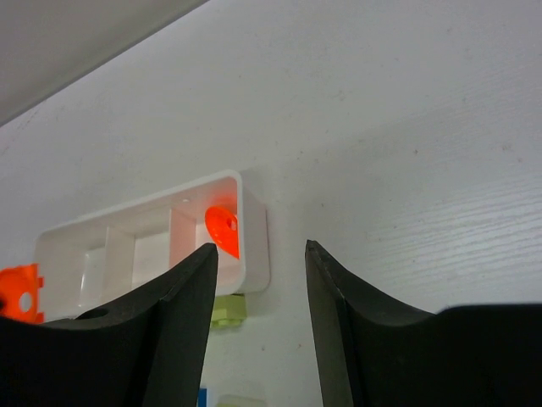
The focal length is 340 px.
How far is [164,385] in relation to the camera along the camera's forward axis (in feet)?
0.258

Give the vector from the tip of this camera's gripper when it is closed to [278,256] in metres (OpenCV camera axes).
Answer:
(0.010, 0.026, 0.149)

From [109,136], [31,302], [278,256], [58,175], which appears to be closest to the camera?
[31,302]

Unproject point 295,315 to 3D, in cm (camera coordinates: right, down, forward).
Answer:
(1.9, 9.0, 27.5)

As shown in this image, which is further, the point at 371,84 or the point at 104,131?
the point at 104,131

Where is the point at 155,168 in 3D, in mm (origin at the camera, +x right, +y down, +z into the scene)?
(-144, -46, 410)

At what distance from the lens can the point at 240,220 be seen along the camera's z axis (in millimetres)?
251

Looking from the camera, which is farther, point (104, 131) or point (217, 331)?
point (104, 131)

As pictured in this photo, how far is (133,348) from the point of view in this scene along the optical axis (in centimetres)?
6.2

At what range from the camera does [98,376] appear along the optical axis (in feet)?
0.182

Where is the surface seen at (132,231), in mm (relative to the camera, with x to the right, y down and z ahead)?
(-155, 29, 368)

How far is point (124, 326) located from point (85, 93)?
1.978 feet

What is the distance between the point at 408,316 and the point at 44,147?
651 millimetres

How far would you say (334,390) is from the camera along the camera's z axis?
3.30 inches

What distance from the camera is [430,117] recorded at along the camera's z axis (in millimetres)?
274

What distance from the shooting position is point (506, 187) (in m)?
0.234

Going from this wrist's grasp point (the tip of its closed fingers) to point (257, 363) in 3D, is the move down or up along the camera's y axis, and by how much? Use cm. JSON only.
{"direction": "down", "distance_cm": 11.1}

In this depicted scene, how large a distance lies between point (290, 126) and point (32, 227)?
42.4 centimetres

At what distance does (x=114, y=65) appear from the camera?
532mm

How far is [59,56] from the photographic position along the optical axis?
56.6 centimetres

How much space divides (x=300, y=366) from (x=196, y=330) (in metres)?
0.179

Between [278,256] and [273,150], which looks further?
[273,150]

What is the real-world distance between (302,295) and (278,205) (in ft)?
0.280

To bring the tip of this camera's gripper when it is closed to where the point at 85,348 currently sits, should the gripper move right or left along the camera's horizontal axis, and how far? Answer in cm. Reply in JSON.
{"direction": "left", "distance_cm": 2.1}

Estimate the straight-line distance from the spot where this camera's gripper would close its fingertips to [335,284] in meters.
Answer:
0.060

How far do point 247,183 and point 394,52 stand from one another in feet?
0.609

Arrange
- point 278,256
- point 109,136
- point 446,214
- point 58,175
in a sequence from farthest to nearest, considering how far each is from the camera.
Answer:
point 58,175 → point 109,136 → point 278,256 → point 446,214
